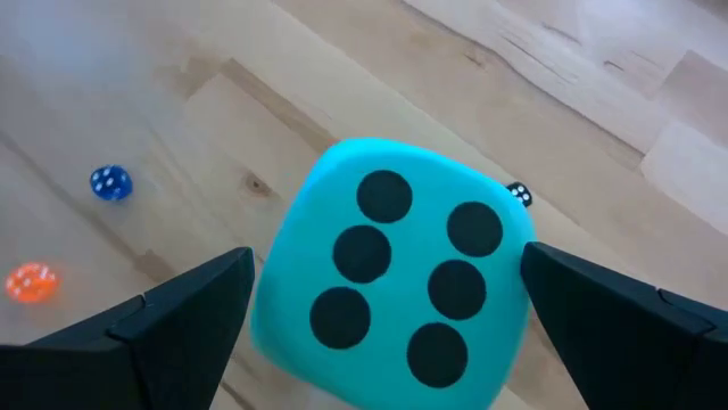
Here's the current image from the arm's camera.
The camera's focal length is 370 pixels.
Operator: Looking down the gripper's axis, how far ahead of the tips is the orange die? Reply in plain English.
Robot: That'd be 5.9cm.
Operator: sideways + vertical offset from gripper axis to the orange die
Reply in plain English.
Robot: 17.4cm left and 4.4cm down, then it's aligned.
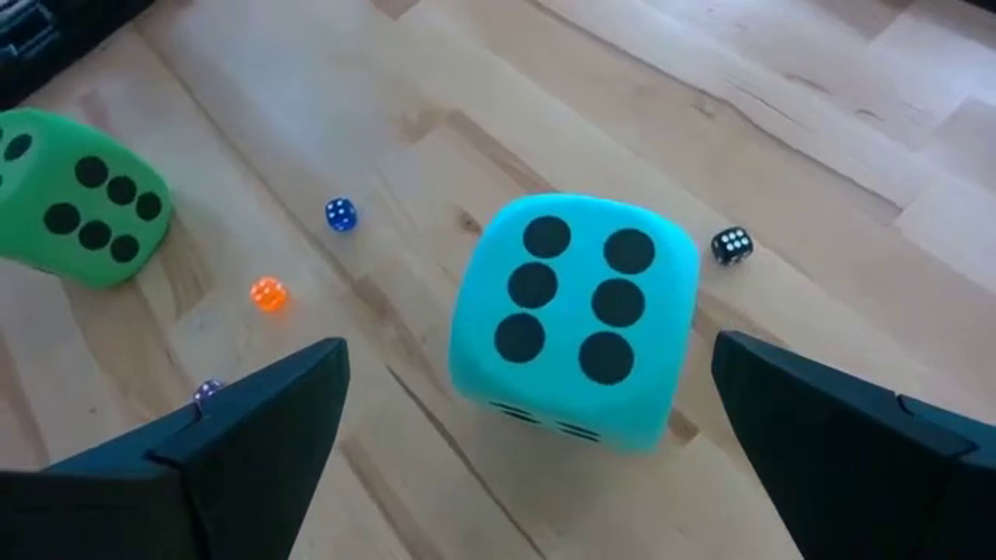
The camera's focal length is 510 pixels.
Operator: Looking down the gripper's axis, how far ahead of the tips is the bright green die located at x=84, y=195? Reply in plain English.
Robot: That'd be 17.5cm.
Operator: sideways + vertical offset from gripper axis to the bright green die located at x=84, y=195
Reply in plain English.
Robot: 23.4cm left and 0.2cm up, then it's aligned.
